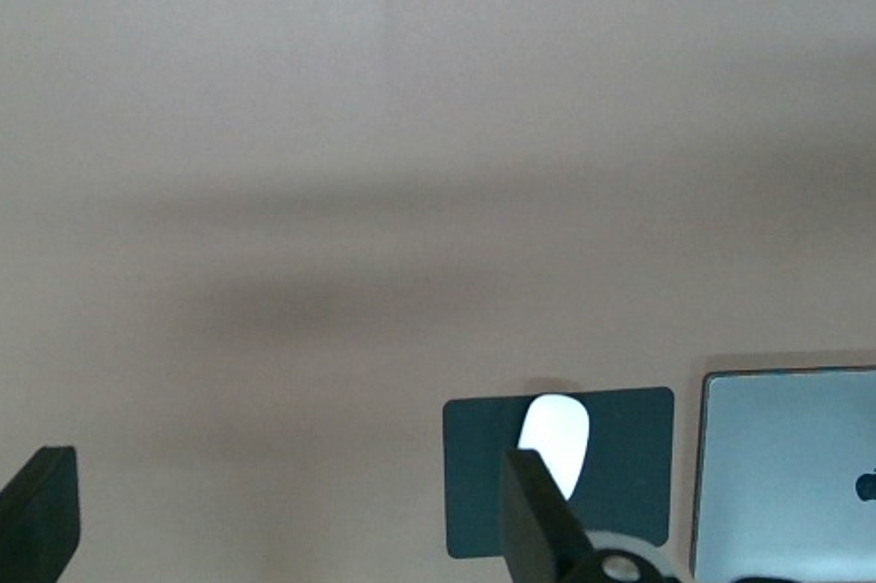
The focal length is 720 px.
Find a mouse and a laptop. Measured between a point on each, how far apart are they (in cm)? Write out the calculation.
Mouse: pixel (554, 443), depth ≈ 63.1 cm
Laptop: pixel (813, 472), depth ≈ 64.2 cm
Offset across the image ≈ 24.1 cm
Depth offset = 64.2 − 63.1 = 1.1 cm
Total distance = √(offset across the image² + depth offset²) = √(24.1² + 1.1²) = 24.1 cm
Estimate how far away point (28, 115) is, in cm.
58.5
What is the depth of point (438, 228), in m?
0.604
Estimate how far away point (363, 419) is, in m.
0.639
